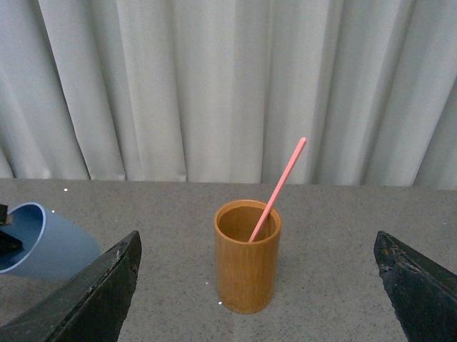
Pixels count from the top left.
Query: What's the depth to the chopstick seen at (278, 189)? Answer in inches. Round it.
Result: Approx. 14 inches.
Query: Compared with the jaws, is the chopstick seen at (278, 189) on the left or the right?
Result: Right.
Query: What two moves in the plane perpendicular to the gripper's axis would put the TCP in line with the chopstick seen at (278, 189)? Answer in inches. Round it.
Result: Right: 2 inches, then down: 5 inches.
